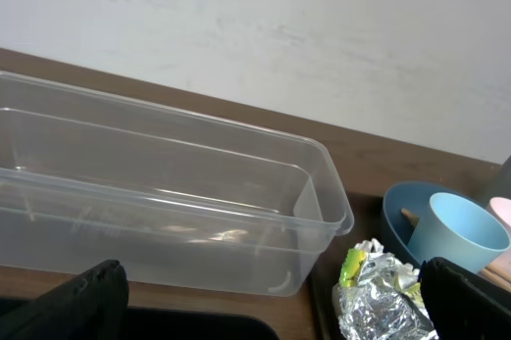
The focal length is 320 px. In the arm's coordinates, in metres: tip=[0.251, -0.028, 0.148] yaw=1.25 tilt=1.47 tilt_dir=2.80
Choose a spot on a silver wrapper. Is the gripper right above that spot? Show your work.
Silver wrapper: at (383, 314)
Going straight down, the gripper lands: below the image
Gap right in the image ≈ 0.121 m
Gap up in the image ≈ 0.079 m
Image right, in the arm's axes = (cos(yaw), sin(yaw)) = (cos(1.25), sin(1.25)) = (0.315, 0.949)
Image up, in the arm's axes = (-sin(yaw), cos(yaw)) = (-0.949, 0.315)
Move = gap right × image right + gap up × image up = 0.121 × (0.315, 0.949) + 0.079 × (-0.949, 0.315) = (-0.037, 0.140) m
New position = tip + move = (0.251, -0.028) + (-0.037, 0.140) = (0.214, 0.112) m
Length of the move = √((-0.037)² + 0.140²) = 0.145 m
Lined up (within 0.02 m)? 0.145 ≥ 0.02, so no
